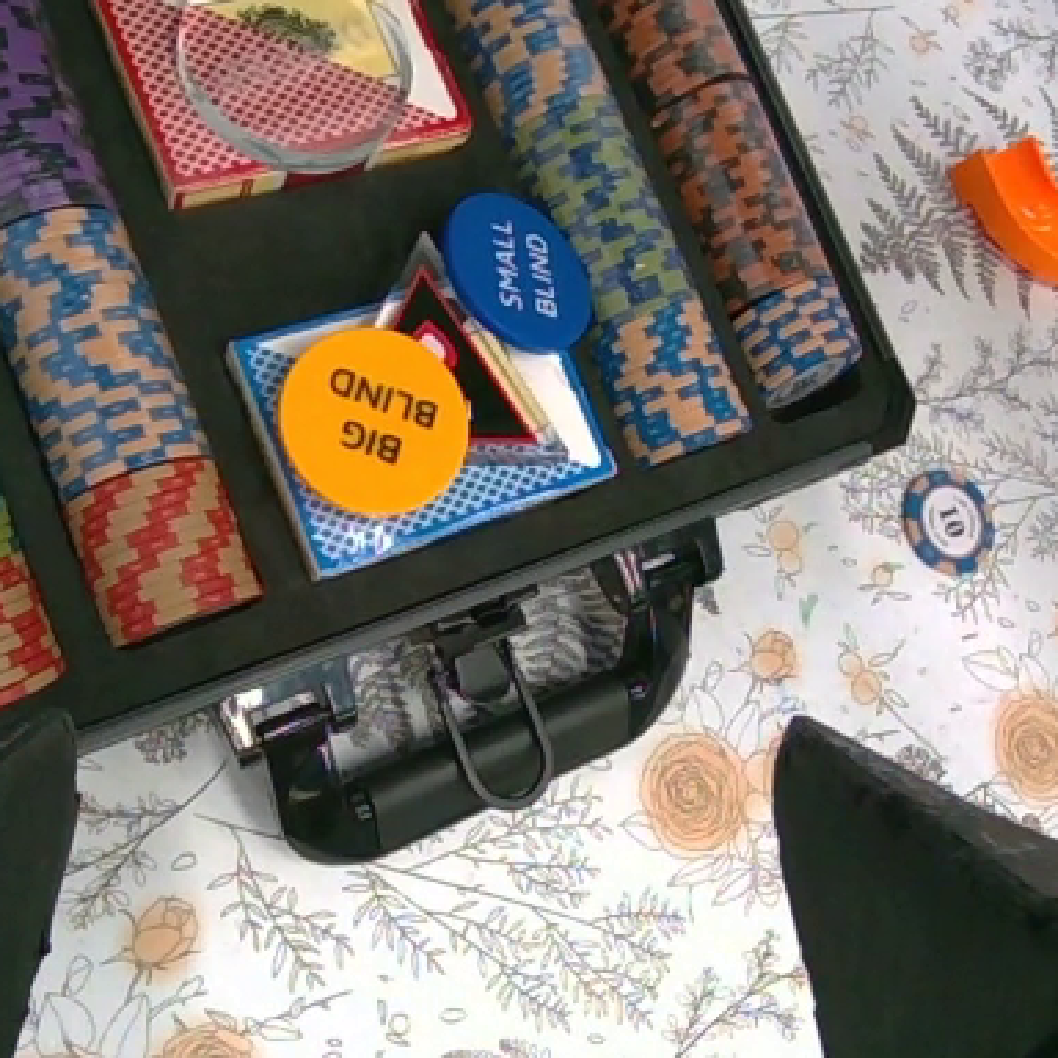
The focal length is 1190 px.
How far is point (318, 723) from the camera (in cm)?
30.7
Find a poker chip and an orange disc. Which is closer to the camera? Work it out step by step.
Poker chip: pixel (949, 522), depth ≈ 44.1 cm
Orange disc: pixel (373, 406), depth ≈ 29.4 cm
Compare the depths: 29.4 < 44.1
Closer: orange disc
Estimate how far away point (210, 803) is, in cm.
33.8
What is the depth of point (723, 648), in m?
0.402
